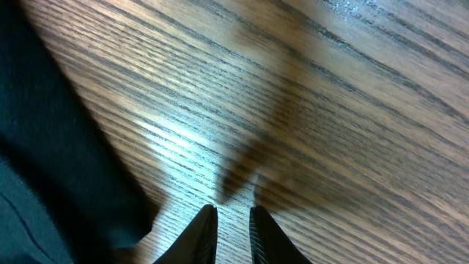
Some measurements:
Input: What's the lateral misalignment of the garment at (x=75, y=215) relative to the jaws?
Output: Something like 7.4 centimeters to the left.
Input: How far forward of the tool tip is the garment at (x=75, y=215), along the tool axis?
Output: About 1.3 centimeters.
